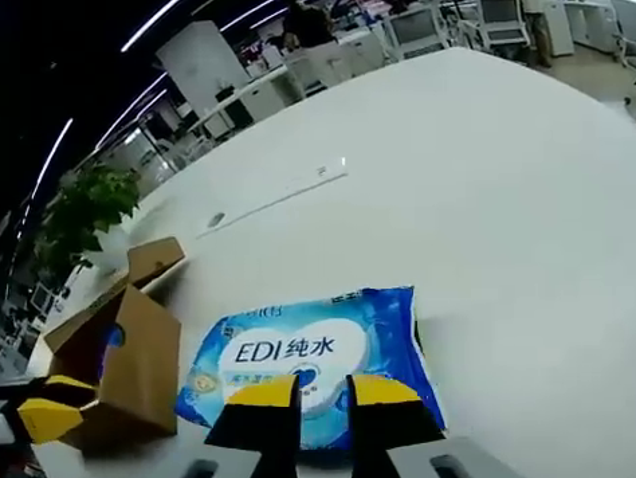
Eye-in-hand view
Prompt: distance from point (358, 98) to point (479, 426)?
A) 67.0cm B) 101.5cm
Response: A

Prompt: What's the depth of point (479, 426) in this frame?
A) 12.0cm B) 38.7cm C) 21.6cm
Response: A

Prompt: What distance separates point (231, 191) from the camera?
A) 97.3cm B) 55.7cm
Response: B

Prompt: At what distance from the camera does point (358, 98) appear?
A) 100.7cm B) 164.1cm C) 61.8cm
Response: C

Prompt: Length of the straight line joining point (124, 159) and point (375, 265)?
A) 683.4cm B) 391.0cm
Response: A

Prompt: How far apart, point to point, are point (144, 355) and point (231, 191)?
A) 18.4cm B) 38.8cm C) 8.7cm D) 81.8cm
Response: B

Prompt: As seen in the photo, which lies farther from the camera: point (375, 265) or point (124, 159)?
A) point (375, 265) B) point (124, 159)
Response: B

Prompt: Which is at less depth: point (114, 124) or point (144, 355)?
A) point (144, 355) B) point (114, 124)
Response: A

